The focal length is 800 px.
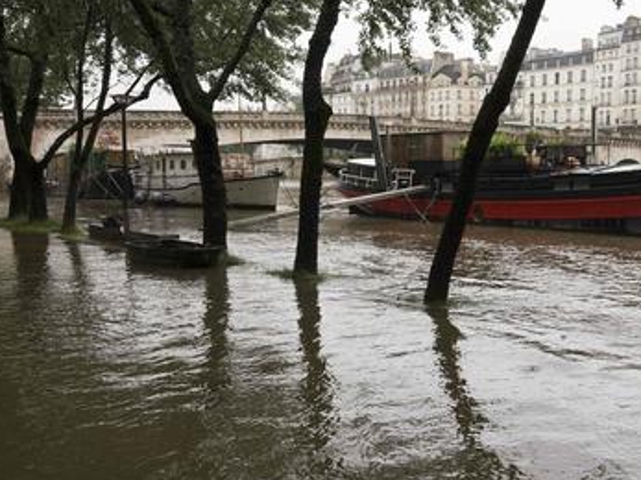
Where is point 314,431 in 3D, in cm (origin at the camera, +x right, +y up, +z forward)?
(-3, -141, 595)

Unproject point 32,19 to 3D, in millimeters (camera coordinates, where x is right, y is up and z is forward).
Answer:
(-7105, 5478, 20153)

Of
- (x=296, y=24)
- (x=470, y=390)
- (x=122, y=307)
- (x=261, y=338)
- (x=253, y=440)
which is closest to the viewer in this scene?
(x=253, y=440)

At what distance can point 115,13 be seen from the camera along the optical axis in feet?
54.5

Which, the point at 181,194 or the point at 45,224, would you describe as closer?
the point at 45,224

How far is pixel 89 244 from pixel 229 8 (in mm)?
7082

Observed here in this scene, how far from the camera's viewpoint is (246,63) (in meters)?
21.4

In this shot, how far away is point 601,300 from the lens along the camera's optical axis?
12.9 meters

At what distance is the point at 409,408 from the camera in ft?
21.3

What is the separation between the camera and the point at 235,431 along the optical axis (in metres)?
5.99

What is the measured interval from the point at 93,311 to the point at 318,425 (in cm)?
600

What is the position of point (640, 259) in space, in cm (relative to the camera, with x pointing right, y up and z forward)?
(804, -49, 1951)

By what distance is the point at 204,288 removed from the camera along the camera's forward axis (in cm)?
1315

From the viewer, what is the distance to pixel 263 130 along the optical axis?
56.5m

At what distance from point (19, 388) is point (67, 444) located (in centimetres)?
171

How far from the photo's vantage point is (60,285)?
13640mm

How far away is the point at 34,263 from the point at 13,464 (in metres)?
12.0

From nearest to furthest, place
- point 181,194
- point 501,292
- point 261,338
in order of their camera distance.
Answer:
point 261,338
point 501,292
point 181,194

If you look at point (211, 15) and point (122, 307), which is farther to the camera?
point (211, 15)

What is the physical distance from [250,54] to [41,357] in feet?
45.7

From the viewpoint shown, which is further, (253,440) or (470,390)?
(470,390)

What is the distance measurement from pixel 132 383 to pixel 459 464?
339 centimetres

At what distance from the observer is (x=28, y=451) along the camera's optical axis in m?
5.63
